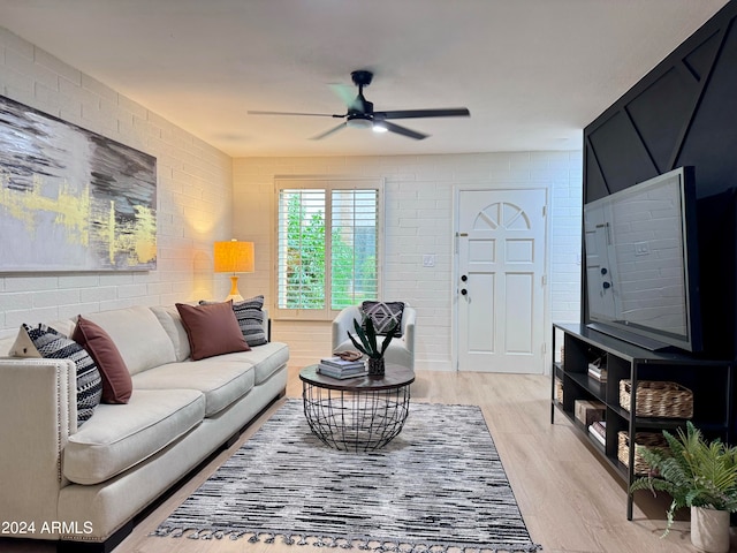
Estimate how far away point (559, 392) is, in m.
3.54
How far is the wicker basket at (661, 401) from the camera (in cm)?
227.0
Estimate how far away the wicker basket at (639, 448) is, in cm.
243.0
